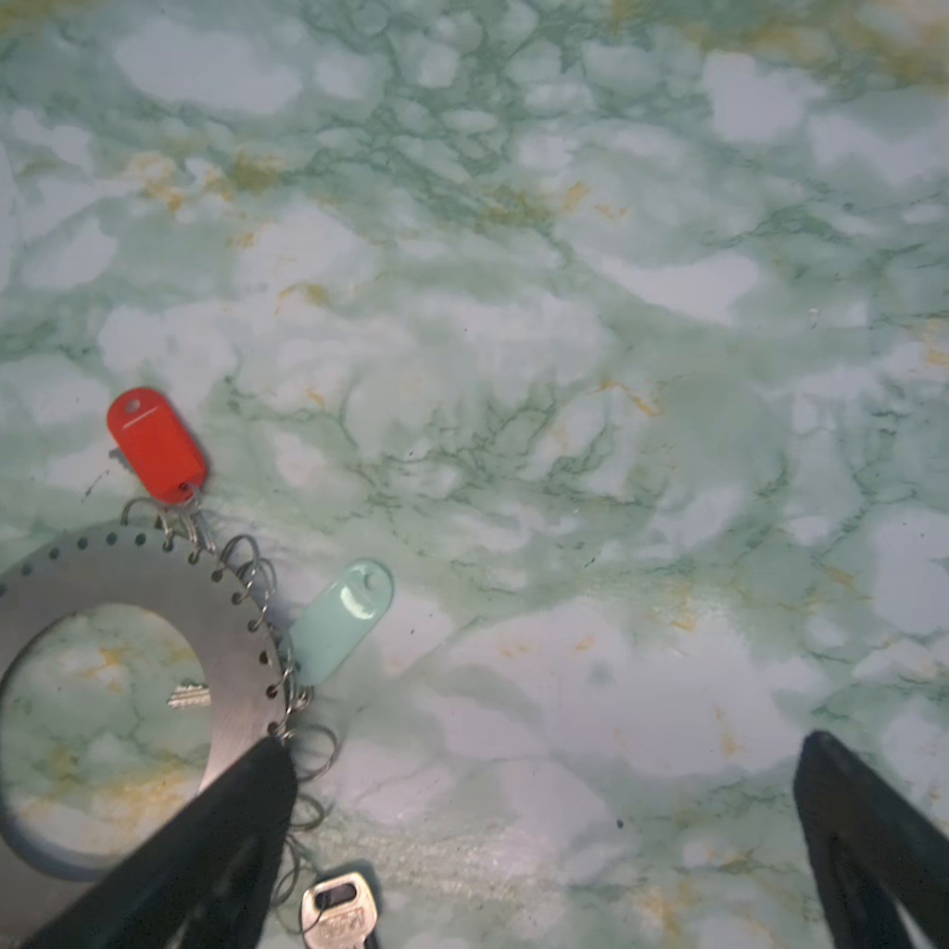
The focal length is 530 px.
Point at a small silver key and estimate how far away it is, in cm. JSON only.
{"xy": [338, 914], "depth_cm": 18.5}
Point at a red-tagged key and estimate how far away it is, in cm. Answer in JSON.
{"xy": [160, 449], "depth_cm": 20.7}
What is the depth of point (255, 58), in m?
0.24
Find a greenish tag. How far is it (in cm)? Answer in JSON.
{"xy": [338, 618], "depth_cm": 20.2}
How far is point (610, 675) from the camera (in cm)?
19.9
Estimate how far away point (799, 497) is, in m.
0.21
